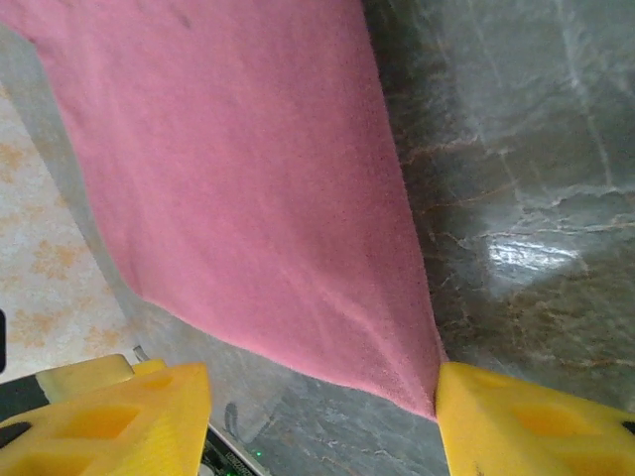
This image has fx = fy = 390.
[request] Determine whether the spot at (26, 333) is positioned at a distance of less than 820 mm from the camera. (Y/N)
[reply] Y
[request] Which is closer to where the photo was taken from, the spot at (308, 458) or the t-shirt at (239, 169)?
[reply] t-shirt at (239, 169)
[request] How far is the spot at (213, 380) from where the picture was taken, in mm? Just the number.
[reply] 320
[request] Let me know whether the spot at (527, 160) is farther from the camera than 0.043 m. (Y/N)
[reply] Y
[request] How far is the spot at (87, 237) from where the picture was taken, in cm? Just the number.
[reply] 44.4
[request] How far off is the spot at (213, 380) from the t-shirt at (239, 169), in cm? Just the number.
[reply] 25.1
